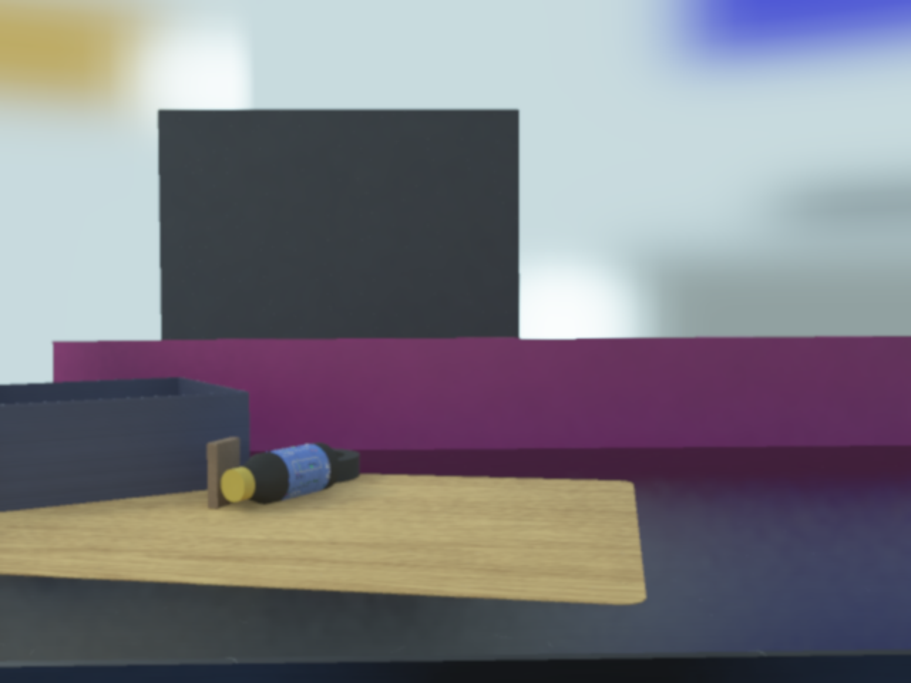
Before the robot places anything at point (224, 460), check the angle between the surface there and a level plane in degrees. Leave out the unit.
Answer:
90
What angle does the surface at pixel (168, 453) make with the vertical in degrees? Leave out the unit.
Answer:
0
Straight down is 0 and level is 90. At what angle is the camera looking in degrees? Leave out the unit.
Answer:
88
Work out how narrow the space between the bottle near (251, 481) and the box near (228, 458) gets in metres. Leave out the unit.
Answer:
0.006
